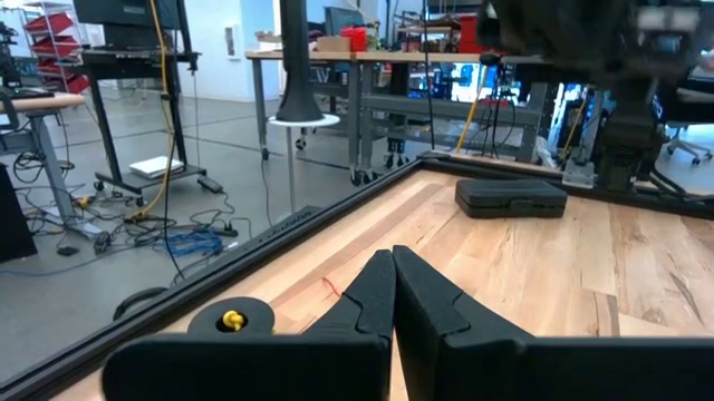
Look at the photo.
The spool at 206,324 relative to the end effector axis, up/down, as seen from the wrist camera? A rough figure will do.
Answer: down by 13 centimeters
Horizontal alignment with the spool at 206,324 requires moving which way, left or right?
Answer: left
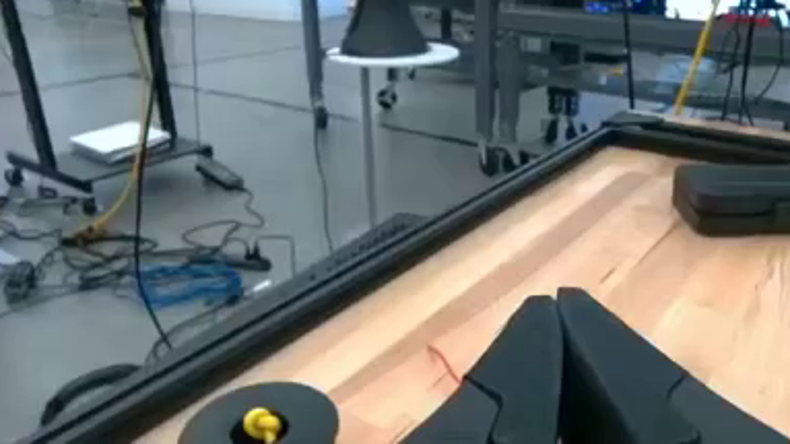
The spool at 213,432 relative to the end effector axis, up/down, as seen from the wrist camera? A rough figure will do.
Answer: down by 13 centimeters
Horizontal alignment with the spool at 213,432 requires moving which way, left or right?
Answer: left
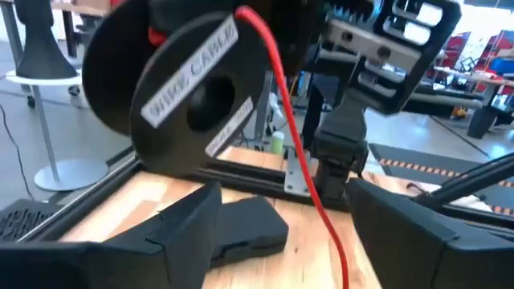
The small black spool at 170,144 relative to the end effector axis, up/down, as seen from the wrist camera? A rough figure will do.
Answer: up by 2 centimeters
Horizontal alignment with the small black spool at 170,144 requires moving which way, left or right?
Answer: left
